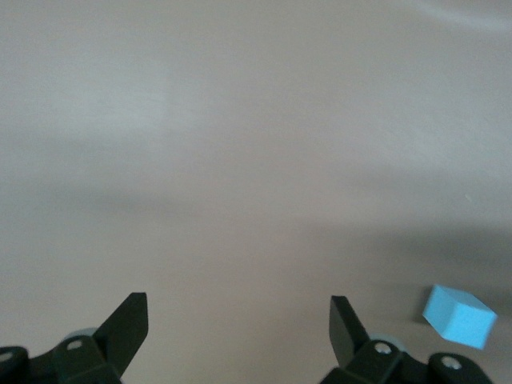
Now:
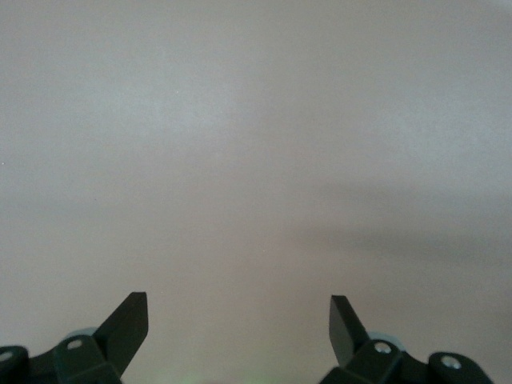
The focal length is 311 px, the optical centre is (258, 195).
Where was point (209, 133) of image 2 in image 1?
[65, 147]
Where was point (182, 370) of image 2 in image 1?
out of view
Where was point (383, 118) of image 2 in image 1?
[264, 134]
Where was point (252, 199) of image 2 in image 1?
[117, 224]
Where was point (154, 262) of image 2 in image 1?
[12, 292]
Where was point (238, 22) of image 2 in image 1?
[91, 17]
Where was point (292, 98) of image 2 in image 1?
[157, 108]
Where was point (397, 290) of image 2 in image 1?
[287, 335]
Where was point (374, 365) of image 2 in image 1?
on the gripper
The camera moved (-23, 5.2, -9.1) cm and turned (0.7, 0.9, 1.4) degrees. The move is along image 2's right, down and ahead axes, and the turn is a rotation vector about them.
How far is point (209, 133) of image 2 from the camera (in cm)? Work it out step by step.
Same point in image 1: (65, 147)
Lens distortion: small
With the camera's turn undone = (65, 147) rotated by (-0.7, -0.9, -1.4) degrees = (57, 155)
Parallax in x = 57 - 209 = -152 px
Pixels from centre = 57 - 258 = -201 px
Depth = (focal length * move right - pixels from centre * move ahead) / parallax = (311 * (-23) - (-201) * (-9.1)) / (-152) = (-7153 - 1829.1) / (-152) = -8982.1 / (-152) = 59.1 cm
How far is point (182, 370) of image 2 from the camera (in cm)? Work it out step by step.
Same point in image 1: out of view, so can't triangulate
Depth ≈ 66.4 cm
